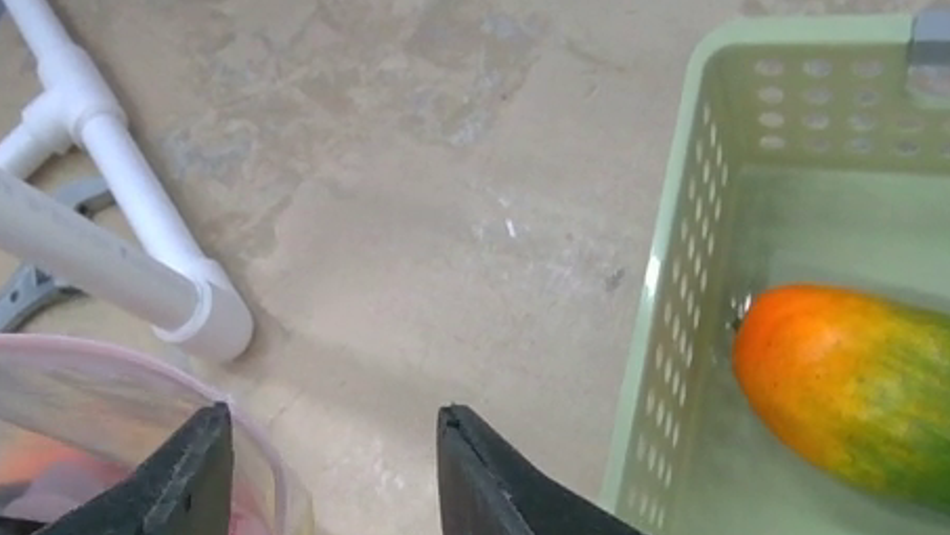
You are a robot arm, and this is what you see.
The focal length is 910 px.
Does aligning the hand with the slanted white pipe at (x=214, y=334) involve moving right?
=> no
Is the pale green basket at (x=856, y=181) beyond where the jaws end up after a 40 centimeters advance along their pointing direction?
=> no
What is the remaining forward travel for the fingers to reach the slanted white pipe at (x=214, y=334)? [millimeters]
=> ~180 millimeters
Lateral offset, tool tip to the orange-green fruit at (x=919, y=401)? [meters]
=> right: 0.171 meters
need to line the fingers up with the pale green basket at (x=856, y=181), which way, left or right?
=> right
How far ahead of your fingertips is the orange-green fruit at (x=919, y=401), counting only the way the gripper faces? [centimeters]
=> ~7.2 centimeters
